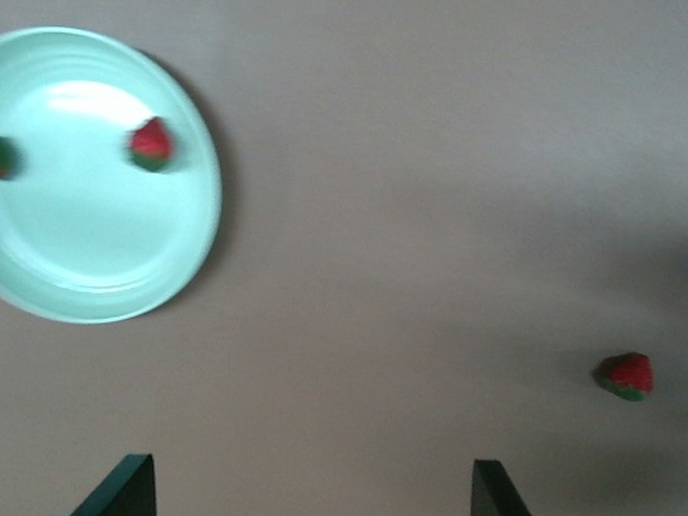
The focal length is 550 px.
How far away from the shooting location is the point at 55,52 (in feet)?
1.205

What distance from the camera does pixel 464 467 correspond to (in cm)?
44.5

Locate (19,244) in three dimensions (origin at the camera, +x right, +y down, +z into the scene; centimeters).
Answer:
(-23.9, -1.0, 40.3)

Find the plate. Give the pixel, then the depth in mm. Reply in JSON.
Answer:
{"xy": [71, 279], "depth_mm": 407}

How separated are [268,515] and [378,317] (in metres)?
0.203

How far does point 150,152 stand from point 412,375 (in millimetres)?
251

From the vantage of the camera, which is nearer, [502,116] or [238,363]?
[502,116]

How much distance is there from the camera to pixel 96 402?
1.442ft

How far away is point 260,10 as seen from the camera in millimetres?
370

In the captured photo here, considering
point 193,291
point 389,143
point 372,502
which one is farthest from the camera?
point 372,502

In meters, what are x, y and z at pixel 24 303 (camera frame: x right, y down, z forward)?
(-0.232, 0.033, 0.395)

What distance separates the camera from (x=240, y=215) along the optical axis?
0.401m

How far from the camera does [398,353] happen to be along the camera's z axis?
1.389ft

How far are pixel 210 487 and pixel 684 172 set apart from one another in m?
0.443

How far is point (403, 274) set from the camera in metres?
0.409

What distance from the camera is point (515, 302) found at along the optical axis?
411 mm

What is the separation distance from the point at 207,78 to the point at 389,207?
15.4 centimetres

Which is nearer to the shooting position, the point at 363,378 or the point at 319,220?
the point at 319,220
